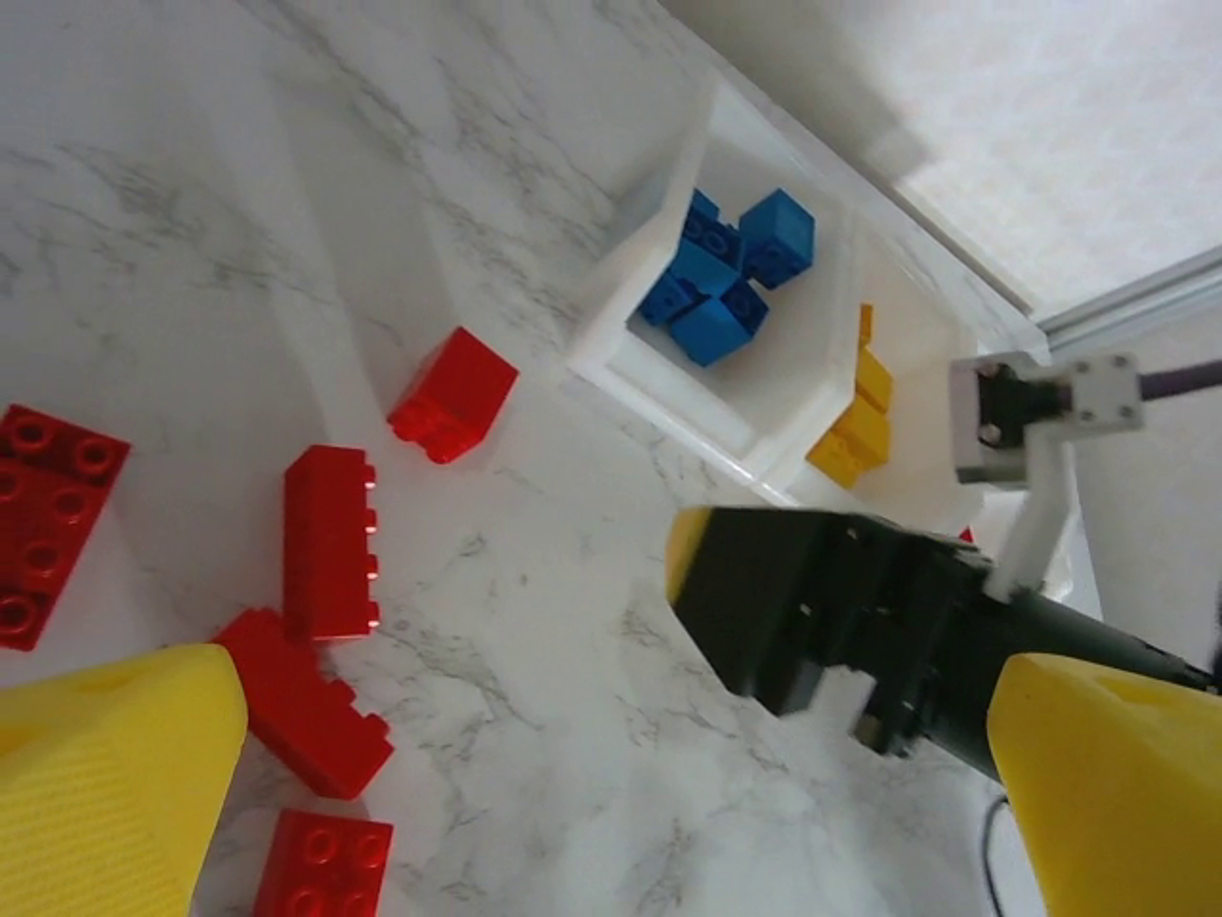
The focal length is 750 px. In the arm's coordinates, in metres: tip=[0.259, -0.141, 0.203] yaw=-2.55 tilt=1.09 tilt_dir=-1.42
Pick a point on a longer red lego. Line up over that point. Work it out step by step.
Longer red lego: at (302, 717)
Going straight down, the gripper lands at: (229, 736)
Error right in the image ~ 0.013 m
Error up in the image ~ 0.005 m
Image right, in the arm's axes = (cos(yaw), sin(yaw)) = (cos(-2.55), sin(-2.55)) = (-0.830, -0.558)
Image up, in the arm's axes = (-sin(yaw), cos(yaw)) = (0.558, -0.830)
Move = error right * image right + error up * image up = 0.013 * (-0.830, -0.558) + 0.005 * (0.558, -0.830) = (-0.008, -0.011) m
Goal = tip + move = (0.259, -0.141) + (-0.008, -0.011) = (0.251, -0.152) m
Length of the move = sqrt((-0.008)**2 + (-0.011)**2) = 0.014 m
Lined up to begin with (within 0.02 m)? 0.014 < 0.02, so yes
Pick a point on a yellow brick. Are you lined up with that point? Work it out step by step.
Yellow brick: at (875, 383)
Going straight down, the gripper lands at: (229, 736)
Error right in the image ~ 0.333 m
Error up in the image ~ 0.227 m
Image right, in the arm's axes = (cos(yaw), sin(yaw)) = (cos(-2.55), sin(-2.55)) = (-0.830, -0.558)
Image up, in the arm's axes = (-sin(yaw), cos(yaw)) = (0.558, -0.830)
Move = error right * image right + error up * image up = 0.333 * (-0.830, -0.558) + 0.227 * (0.558, -0.830) = (-0.150, -0.374) m
Goal = tip + move = (0.259, -0.141) + (-0.150, -0.374) = (0.109, -0.515) m
Length of the move = sqrt((-0.150)**2 + (-0.374)**2) = 0.403 m
Lined up (within 0.02 m)? 0.403 >= 0.02, so no
